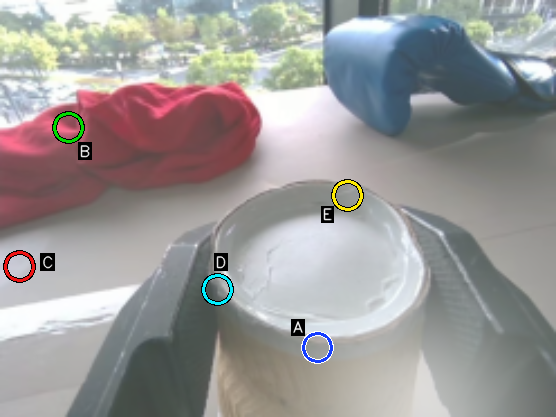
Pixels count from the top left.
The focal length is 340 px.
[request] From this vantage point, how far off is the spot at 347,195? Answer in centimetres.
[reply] That's 9.1 centimetres.
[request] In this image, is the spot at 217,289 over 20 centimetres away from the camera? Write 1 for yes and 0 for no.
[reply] 0
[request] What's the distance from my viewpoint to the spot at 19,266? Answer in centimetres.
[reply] About 22.0 centimetres.
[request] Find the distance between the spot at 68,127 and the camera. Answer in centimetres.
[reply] Estimated at 27.1 centimetres.
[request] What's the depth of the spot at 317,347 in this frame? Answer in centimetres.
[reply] Approximately 6.1 centimetres.
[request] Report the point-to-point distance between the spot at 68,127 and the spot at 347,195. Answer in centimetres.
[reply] Estimated: 26.7 centimetres.
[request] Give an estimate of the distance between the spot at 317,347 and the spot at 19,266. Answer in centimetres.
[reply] That's roughly 23.7 centimetres.
